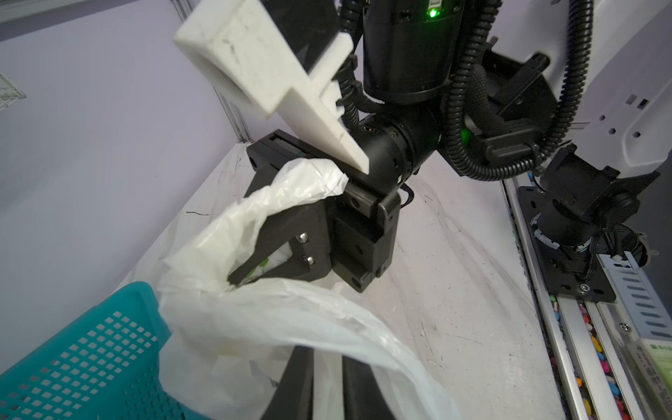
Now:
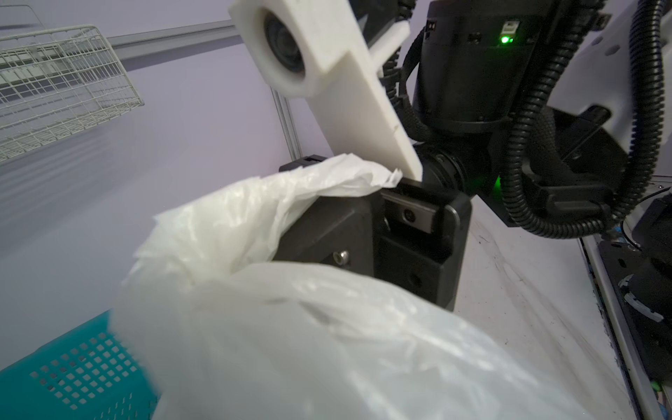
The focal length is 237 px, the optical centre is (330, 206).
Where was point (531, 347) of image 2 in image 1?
[468, 287]
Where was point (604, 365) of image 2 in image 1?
[519, 290]
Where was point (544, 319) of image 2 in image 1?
[477, 262]
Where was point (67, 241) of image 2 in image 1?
out of view
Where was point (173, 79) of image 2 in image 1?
[62, 53]
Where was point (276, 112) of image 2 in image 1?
[209, 82]
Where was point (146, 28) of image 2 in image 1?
out of view
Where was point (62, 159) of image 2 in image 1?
out of view
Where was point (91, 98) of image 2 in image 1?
out of view
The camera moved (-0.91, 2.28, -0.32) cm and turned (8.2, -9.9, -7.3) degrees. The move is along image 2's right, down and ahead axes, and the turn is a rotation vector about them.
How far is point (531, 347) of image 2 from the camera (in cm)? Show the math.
Match in image 1: (468, 287)
Lens distortion: small, but non-square pixels can throw off triangulation
Depth ≈ 29.5 cm
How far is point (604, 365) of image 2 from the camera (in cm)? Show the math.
Match in image 1: (519, 290)
Lens distortion: small, but non-square pixels can throw off triangulation
Depth ≈ 27.0 cm
